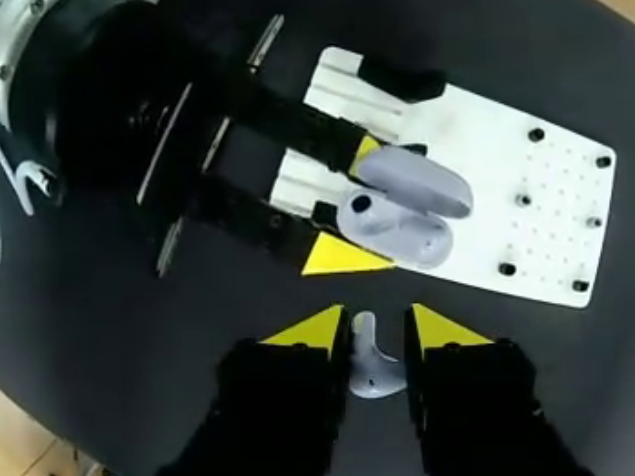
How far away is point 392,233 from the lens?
0.492 ft

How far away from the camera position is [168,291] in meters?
0.309

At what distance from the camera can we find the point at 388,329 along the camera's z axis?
11.92 inches

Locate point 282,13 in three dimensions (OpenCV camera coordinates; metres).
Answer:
(-0.038, -0.198, 0.303)

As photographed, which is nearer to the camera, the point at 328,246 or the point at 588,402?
the point at 328,246

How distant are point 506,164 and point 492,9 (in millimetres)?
158

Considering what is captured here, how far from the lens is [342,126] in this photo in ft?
0.512

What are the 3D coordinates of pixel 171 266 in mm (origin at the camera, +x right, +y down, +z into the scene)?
(-123, 27, 309)

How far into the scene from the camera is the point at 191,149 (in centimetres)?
15.6

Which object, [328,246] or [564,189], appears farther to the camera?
[564,189]

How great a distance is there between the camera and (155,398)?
312 mm

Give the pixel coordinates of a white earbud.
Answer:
[372,364]

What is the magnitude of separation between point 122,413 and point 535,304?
0.397 m

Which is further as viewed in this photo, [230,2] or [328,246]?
[230,2]

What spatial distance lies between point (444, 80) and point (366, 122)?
0.232 ft

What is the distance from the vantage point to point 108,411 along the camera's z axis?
1.035 feet

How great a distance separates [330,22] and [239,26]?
8.4 cm

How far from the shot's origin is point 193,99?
0.152m
